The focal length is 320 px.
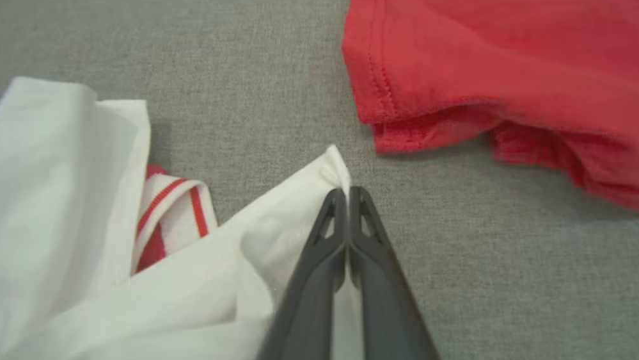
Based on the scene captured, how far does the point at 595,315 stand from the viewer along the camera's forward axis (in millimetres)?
107

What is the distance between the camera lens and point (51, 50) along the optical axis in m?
0.174

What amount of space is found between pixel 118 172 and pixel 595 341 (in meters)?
0.185

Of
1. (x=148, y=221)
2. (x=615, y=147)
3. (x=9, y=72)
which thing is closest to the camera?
(x=615, y=147)

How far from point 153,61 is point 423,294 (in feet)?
0.550

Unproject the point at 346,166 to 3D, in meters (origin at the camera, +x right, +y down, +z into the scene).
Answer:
(0.012, -0.006, 0.132)

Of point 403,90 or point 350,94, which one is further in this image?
point 350,94

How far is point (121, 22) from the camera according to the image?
17.8 centimetres

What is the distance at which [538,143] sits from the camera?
11.4cm

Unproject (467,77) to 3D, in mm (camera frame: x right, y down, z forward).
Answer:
(48, -33, 98)

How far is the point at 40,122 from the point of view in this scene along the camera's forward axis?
102 millimetres

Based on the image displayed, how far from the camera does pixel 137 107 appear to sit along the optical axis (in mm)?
132

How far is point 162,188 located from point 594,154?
0.147 m

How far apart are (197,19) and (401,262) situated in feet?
0.540

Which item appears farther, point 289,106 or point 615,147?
point 289,106

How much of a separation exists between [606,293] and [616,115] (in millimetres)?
70

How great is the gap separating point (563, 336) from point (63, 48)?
0.270 metres

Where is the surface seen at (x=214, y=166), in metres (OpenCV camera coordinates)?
(-0.045, -0.006, 0.137)

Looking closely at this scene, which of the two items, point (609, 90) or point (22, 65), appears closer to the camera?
point (609, 90)

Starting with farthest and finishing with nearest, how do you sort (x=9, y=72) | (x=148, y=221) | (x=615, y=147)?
(x=9, y=72)
(x=148, y=221)
(x=615, y=147)

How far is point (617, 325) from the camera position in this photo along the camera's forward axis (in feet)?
0.345

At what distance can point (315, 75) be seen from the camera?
0.152m

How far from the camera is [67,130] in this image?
10.5cm
